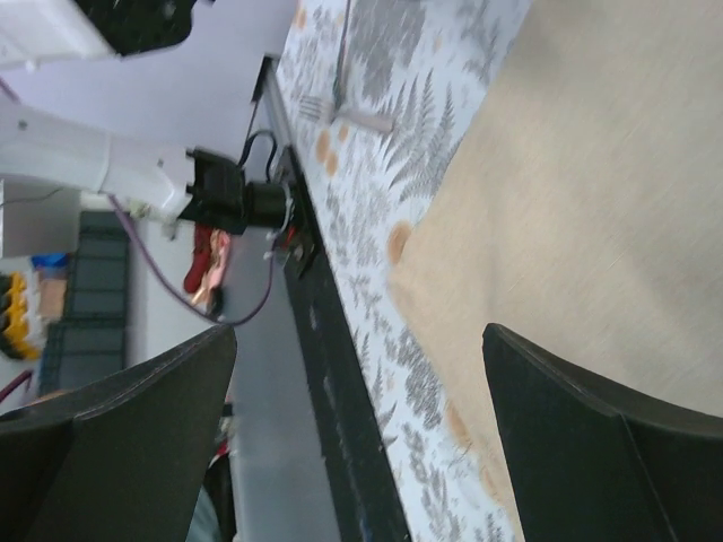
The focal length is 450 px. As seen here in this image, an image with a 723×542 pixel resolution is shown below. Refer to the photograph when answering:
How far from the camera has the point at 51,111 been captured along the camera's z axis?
27.93 inches

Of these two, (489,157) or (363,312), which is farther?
(363,312)

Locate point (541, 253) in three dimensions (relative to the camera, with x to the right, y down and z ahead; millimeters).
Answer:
(98, -12, 242)

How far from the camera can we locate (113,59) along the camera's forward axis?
674 mm

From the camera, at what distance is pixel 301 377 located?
55.4 cm

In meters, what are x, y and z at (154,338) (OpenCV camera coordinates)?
(-1.130, 0.339, 2.402)

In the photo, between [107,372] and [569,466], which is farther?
[107,372]

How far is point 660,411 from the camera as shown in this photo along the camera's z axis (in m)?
0.075

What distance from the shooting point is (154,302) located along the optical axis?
99.14 inches

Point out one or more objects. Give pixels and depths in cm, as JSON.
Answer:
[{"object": "napkin", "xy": [588, 192], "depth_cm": 22.0}, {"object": "fork", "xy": [371, 120], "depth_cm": 42.0}]

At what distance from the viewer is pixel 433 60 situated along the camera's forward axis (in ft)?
1.125

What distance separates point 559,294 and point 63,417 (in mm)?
221

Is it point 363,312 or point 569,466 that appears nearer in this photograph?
point 569,466

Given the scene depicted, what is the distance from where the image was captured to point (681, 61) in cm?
18.8

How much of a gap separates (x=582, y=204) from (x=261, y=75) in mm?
686

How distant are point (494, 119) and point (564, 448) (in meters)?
0.232

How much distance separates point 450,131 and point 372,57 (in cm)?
16.2

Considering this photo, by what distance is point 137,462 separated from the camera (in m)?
0.085
